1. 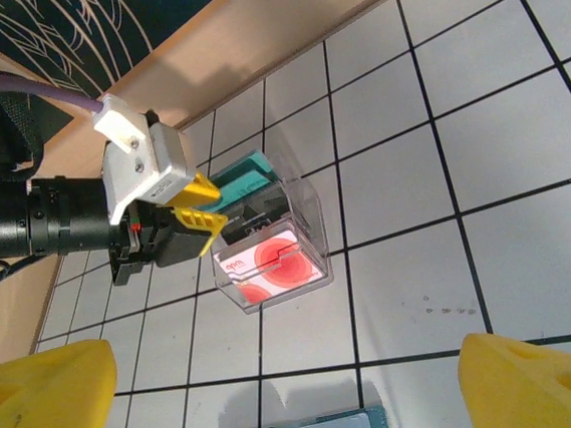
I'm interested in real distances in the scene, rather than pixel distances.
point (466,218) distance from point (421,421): 14.9 cm
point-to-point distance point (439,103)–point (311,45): 23.3 cm
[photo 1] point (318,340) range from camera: 34.1 cm
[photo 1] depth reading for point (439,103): 36.3 cm
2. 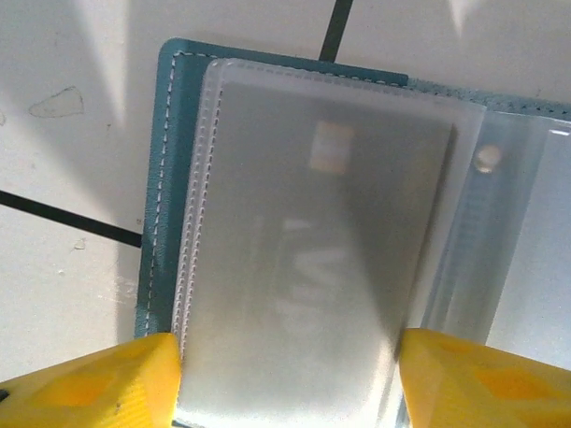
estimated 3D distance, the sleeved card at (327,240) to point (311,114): 2.9 cm
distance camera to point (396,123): 8.3 cm
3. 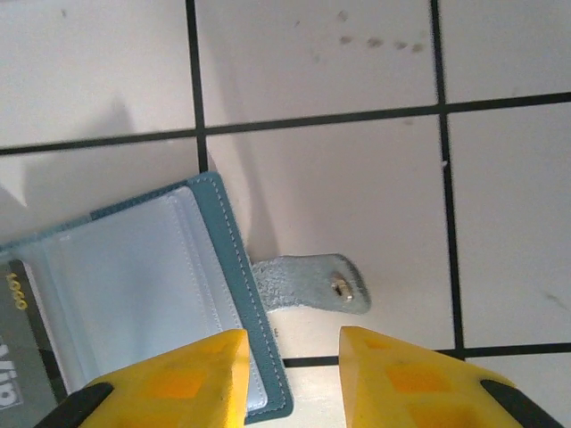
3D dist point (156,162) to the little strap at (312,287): 8.4 cm
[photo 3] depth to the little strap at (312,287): 14.5 cm
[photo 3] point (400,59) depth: 14.2 cm
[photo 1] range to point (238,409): 36.3 cm
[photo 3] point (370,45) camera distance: 14.3 cm
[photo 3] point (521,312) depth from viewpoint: 14.1 cm
